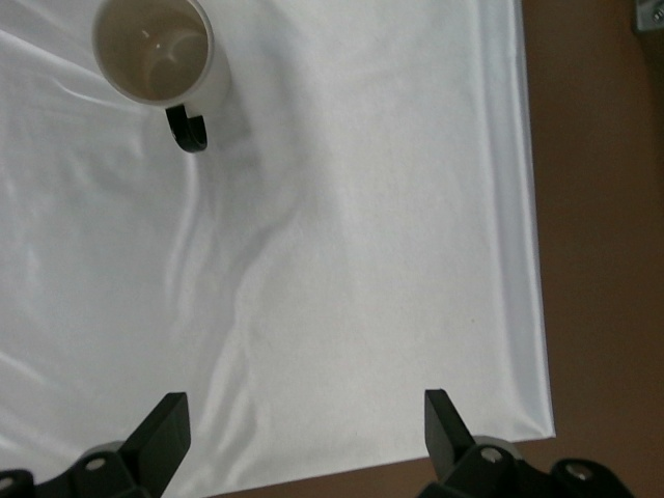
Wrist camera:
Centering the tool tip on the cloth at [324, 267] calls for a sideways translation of 0.1 inches to the right.
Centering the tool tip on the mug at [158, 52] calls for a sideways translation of 6.2 inches to the left.
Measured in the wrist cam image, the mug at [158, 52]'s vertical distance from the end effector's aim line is 8.8 inches up.
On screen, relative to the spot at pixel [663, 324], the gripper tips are lower.
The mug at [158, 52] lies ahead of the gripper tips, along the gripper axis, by 9.8 inches.
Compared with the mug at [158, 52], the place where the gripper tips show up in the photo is lower.
